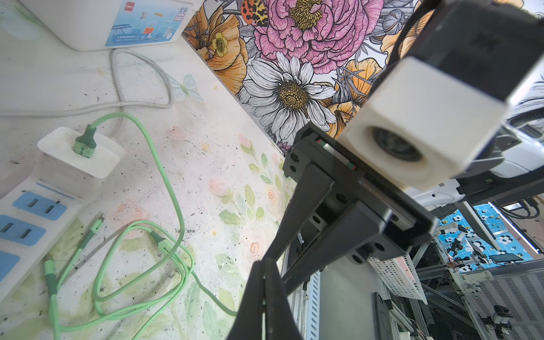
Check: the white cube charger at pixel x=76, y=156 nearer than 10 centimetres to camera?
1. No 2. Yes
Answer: 1. No
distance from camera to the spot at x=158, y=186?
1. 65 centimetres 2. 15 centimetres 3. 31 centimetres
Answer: 3. 31 centimetres
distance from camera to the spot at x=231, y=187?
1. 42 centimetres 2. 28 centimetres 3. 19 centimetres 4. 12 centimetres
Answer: 1. 42 centimetres
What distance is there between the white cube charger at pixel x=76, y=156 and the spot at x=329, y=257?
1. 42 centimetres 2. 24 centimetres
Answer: 2. 24 centimetres
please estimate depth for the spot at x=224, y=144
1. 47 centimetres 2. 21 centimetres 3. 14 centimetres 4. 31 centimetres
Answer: 1. 47 centimetres
